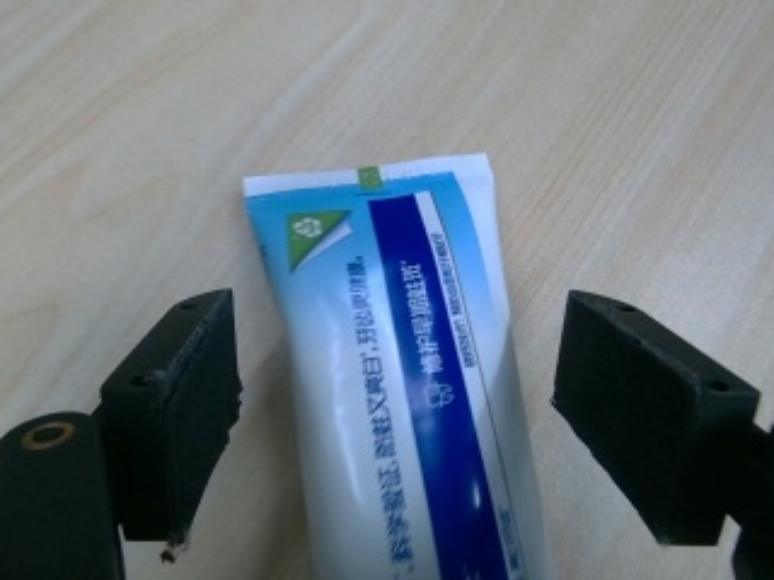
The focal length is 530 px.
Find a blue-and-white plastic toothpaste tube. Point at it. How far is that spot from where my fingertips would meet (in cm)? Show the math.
Where the fingertips would meet: at (398, 325), depth: about 11.4 cm
Blue-and-white plastic toothpaste tube: at (376, 235), depth: about 10.8 cm
Forward = object depth - fingertip depth = 10.8 - 11.4 = -0.6 cm
Right of the fingertips: about -0.5 cm
Down from the fingertips: about -1.9 cm
Total distance = sqrt(forward^2 + right^2 + down^2) = sqrt((-0.6)^2 + (-0.5)^2 + (-1.9)^2) = 2.1 cm
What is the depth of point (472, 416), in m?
0.09
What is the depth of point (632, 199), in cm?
13.6
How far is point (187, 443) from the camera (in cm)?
7.2
